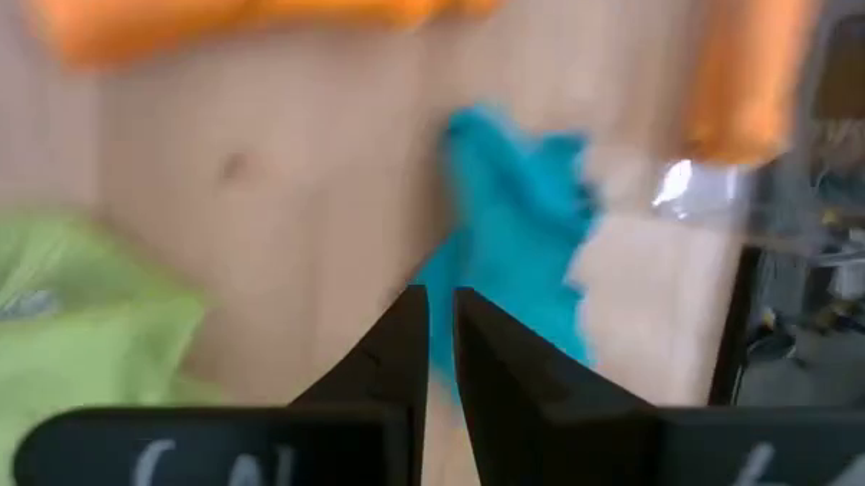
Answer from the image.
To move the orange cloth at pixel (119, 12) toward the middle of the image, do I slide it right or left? Right.
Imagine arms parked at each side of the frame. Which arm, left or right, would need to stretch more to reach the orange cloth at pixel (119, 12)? Right.
